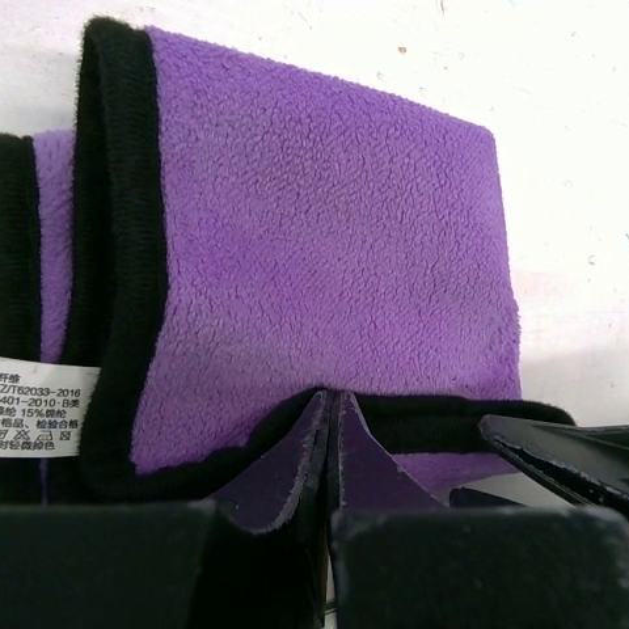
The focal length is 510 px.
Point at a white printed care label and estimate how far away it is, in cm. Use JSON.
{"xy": [8, 406], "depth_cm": 10.6}
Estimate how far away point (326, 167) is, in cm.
13.3
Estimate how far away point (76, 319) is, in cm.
11.4
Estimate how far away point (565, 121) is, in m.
0.22
